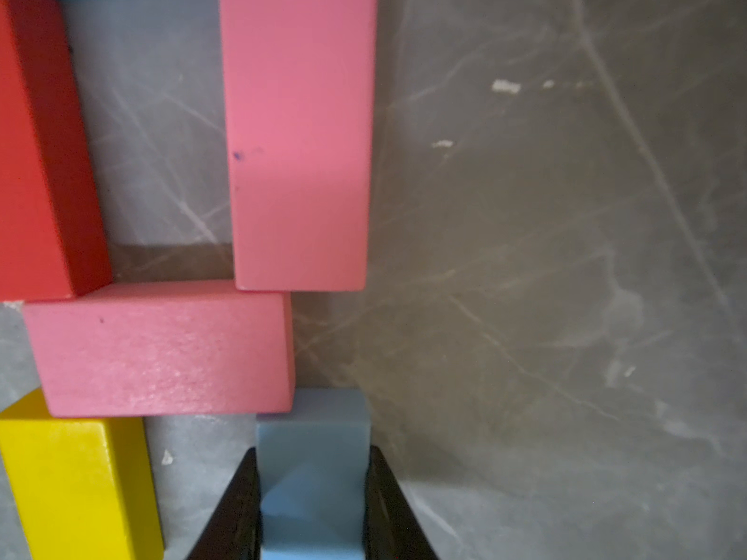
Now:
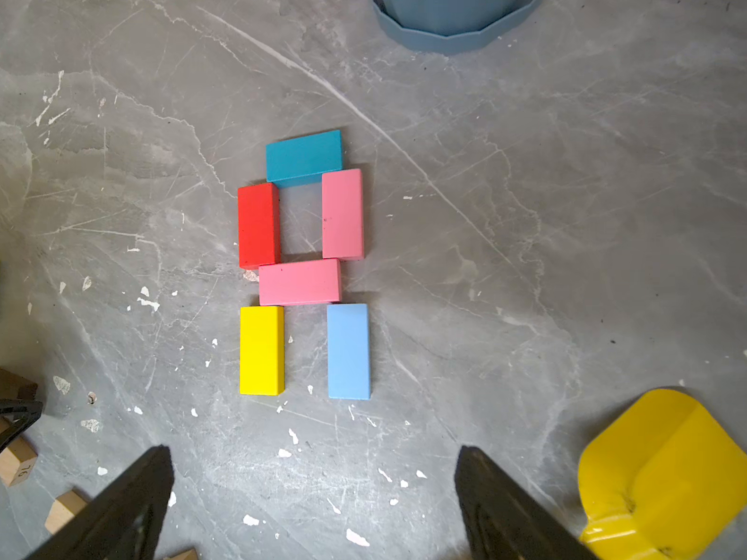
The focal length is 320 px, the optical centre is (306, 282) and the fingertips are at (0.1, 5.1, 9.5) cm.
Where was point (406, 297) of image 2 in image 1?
[458, 374]
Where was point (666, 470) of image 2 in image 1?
out of view
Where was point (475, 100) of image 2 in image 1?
out of view
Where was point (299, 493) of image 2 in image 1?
out of view
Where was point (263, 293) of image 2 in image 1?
[53, 387]
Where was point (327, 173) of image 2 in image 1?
out of view
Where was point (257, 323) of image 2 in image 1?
[48, 463]
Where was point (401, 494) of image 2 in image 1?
out of view
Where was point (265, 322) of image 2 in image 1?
[73, 458]
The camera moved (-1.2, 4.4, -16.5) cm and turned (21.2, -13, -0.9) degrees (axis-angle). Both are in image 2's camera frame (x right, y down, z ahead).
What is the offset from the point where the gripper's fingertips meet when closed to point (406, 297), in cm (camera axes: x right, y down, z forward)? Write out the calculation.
Same point in image 1: (458, 374)
Lens distortion: small
Corrected for the turn = (458, 374) rotated by (-21.2, 13, 0.9) degrees = (610, 564)
Disparity in y = 564 − 297 = 267 px
Pixels from centre = 564 − 282 = 282 px
Depth = (focal length × move down − pixels from centre × move ahead) / disparity = (320 × 4.4 − 282 × (-16.5)) / 267 = (1408 − (-4653)) / 267 = 6061 / 267 = 22.7 cm
Right of the camera = (x − centre x) × depth / focal length = (406 − 306) × 22.7 / 320 = 7.1 cm
Down from the camera = (y − centre y) × depth / focal length = (297 − 282) × 22.7 / 320 = 1.1 cm
From the fingertips = (right, down, depth) − fingertips = (7.1, 1.1, 22.7) − (0.1, 5.1, 9.5) = (7.0, -4.0, 13.2) cm
Between the fingers? no
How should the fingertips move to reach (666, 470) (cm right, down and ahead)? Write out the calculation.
Same point in image 1: out of view, so can't triangulate
Depth by eye ≈ 16.6 cm
Right of the camera ≈ 18.7 cm
Down from the camera ≈ 9.1 cm
From the fingertips = (right, down, depth) − fingertips = (18.7, 9.1, 16.6) − (0.1, 5.1, 9.5) = (18.6, 4.0, 7.1) cm
Between the fingers? no
